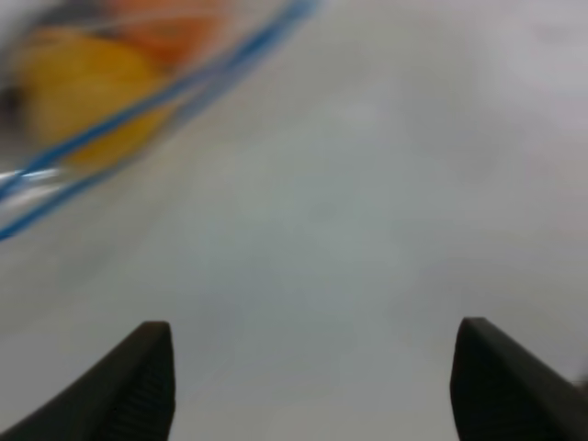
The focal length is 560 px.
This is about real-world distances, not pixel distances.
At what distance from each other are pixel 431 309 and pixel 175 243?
0.501 feet

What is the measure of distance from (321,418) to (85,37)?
24.1 cm

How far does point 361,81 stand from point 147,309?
0.200 meters

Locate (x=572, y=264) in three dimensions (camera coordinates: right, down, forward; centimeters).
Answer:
(15.4, 2.3, 31.7)

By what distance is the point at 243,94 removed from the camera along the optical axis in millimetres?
368

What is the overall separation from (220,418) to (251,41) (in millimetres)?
242

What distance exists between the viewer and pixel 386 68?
378 millimetres

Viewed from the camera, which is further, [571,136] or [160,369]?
[571,136]

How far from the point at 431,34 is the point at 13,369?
335 mm

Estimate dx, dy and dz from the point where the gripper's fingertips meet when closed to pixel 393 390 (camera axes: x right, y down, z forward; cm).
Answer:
(4.7, 5.8, 17.2)

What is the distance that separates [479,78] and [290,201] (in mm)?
151

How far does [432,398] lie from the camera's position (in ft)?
0.963

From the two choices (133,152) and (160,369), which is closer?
(160,369)

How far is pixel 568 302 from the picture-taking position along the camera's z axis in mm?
309

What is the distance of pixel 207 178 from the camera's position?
1.137 feet

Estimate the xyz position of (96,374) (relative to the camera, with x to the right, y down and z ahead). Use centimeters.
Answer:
(-3.5, 2.6, 9.6)

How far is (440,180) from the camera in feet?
1.119

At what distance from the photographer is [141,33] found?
0.327 m

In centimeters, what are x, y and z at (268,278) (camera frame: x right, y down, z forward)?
(-1.7, 3.2, 32.2)

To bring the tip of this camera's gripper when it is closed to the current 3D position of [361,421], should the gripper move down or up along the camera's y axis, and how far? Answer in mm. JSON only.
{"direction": "down", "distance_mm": 72}

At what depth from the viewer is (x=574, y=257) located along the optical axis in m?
0.318

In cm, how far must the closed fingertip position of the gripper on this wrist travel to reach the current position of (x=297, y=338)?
18.7

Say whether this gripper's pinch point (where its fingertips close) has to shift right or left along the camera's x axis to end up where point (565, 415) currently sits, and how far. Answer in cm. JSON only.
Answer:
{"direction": "right", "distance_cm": 3.6}

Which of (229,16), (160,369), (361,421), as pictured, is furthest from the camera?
(229,16)

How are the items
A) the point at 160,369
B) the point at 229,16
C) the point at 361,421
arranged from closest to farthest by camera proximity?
the point at 160,369 < the point at 361,421 < the point at 229,16

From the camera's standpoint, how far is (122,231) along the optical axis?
33.4cm
